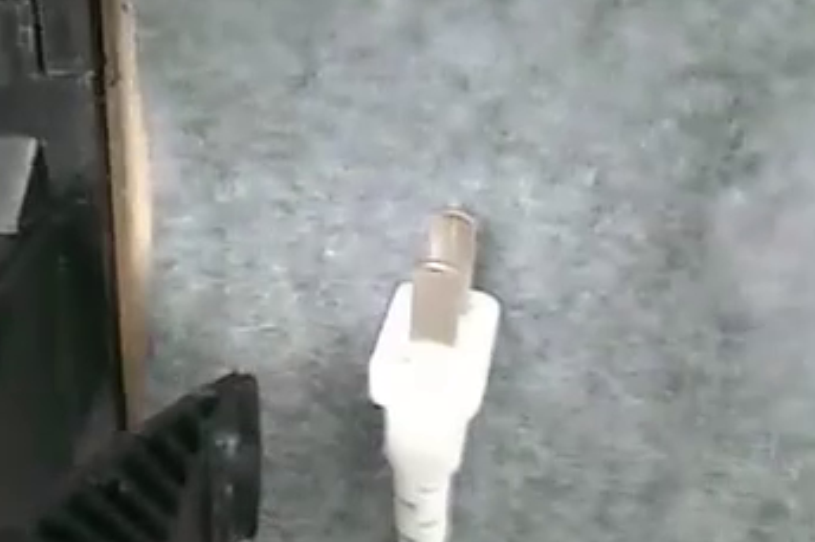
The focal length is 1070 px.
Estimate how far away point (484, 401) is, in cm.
15.8
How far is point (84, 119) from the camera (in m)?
0.142
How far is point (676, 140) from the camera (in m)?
0.145
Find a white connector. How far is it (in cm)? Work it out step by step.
Location: (432, 360)
Endpoints: (396, 501), (468, 216)
Size in pixels = √((468 − 396)² + (501 − 216)²) = 294 px
True size ≈ 4.3 cm
Distance from the camera = focal length × true size / size in pixels = 1070 × 4.3 / 294 = 15.6 cm
